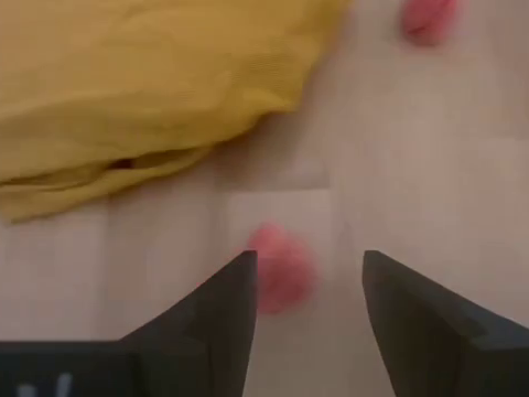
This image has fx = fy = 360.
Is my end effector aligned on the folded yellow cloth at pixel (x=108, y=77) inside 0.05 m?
no
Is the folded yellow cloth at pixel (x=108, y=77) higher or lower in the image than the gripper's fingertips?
higher
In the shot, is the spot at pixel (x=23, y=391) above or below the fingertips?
below
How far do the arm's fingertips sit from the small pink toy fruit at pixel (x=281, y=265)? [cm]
1.9 cm
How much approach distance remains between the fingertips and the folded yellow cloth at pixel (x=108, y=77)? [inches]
1.4 in
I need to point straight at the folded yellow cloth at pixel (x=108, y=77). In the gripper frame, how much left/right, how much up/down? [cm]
left: 7.1 cm; up: 5.3 cm
